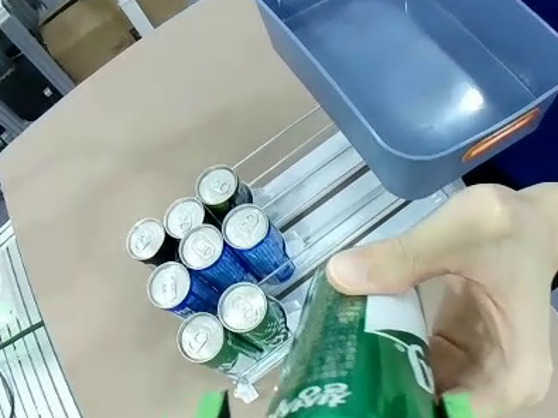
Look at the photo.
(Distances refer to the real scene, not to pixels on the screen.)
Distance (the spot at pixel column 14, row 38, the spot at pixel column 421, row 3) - 63.4 in.
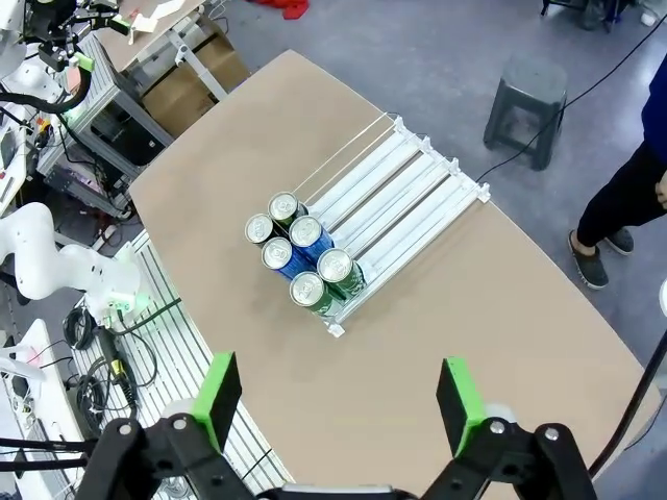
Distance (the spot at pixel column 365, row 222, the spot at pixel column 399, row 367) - 10.6 in.
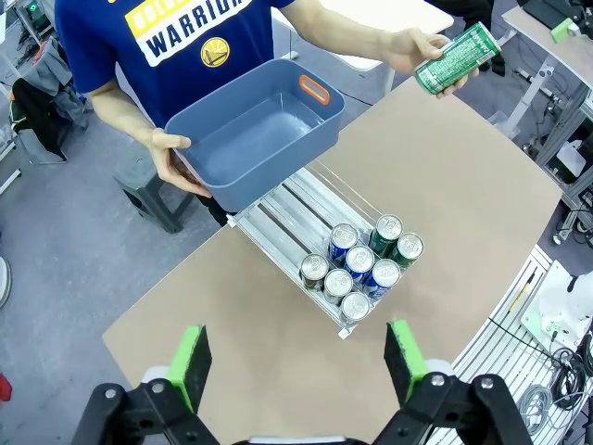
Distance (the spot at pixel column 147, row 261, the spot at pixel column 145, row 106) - 48.3 in.
